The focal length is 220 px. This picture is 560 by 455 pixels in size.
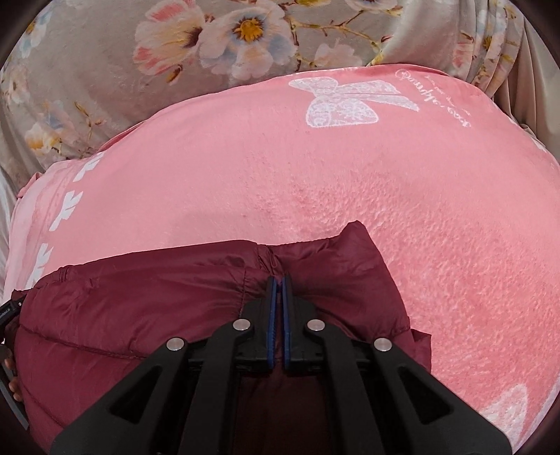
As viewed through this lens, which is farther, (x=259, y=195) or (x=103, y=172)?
(x=103, y=172)

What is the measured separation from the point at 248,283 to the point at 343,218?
7.9cm

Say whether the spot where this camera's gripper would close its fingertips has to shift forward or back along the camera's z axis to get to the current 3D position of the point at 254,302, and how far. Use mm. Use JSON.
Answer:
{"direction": "back", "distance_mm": 33}

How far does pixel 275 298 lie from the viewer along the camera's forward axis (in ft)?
0.328

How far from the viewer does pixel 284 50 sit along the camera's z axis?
0.359 metres

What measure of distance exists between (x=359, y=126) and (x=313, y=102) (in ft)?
0.348

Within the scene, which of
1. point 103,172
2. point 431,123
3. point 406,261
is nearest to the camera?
point 406,261

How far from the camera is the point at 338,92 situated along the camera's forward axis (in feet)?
1.048

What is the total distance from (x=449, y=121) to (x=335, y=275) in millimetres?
330

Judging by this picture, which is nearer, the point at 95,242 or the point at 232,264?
the point at 232,264

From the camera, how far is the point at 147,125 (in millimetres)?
369

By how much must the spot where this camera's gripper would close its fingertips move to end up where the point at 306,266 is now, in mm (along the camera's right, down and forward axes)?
(14, -14, -10)

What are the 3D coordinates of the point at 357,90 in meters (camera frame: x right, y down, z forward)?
(0.144, -0.254, 0.323)

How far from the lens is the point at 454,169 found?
16.3 cm

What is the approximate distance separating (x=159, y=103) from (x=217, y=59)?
175 millimetres

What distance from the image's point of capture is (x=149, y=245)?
6.63 inches

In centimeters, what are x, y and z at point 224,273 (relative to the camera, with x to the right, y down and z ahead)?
(-3.3, 2.7, 12.3)

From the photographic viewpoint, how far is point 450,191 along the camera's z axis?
148 mm

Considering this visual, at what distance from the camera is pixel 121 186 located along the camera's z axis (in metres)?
0.263

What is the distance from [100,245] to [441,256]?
13.09 inches

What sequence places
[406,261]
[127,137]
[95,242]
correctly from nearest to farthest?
[406,261]
[95,242]
[127,137]

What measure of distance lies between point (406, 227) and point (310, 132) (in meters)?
0.159

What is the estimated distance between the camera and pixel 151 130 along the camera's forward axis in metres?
0.349

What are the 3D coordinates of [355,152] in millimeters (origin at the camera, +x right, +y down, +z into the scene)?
(76, -76, 198)

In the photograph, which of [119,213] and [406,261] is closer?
[406,261]

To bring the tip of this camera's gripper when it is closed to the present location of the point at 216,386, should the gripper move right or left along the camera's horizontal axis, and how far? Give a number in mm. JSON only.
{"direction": "left", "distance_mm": 19}

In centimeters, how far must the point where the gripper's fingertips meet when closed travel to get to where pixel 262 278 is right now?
1.6
